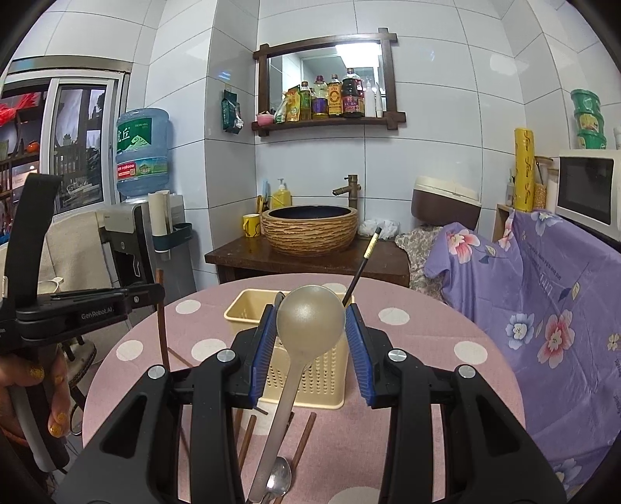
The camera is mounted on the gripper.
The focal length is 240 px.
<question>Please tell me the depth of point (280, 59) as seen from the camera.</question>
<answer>approximately 101.5 cm</answer>
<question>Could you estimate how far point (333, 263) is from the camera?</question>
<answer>approximately 80.0 cm</answer>
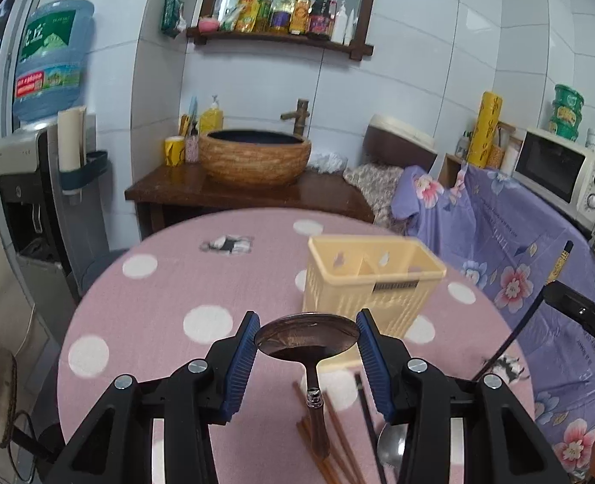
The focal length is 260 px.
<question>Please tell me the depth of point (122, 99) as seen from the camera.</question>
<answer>approximately 60.0 cm</answer>
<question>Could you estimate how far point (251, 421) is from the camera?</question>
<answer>approximately 23.2 cm</answer>
